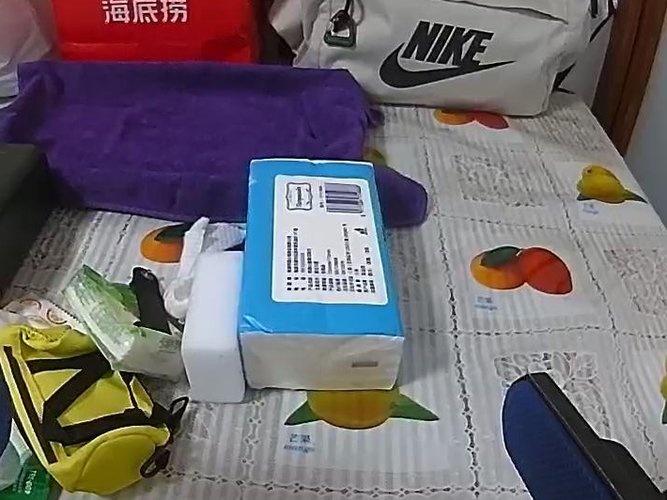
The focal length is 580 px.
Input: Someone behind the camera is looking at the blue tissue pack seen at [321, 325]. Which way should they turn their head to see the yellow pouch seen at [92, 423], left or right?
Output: left
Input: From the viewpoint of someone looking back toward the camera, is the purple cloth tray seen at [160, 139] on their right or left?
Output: right
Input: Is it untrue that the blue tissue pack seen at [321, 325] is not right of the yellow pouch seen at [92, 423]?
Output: yes
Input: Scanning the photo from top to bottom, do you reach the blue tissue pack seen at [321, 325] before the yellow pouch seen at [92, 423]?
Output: yes
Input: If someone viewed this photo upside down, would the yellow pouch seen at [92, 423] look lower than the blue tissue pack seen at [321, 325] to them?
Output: no
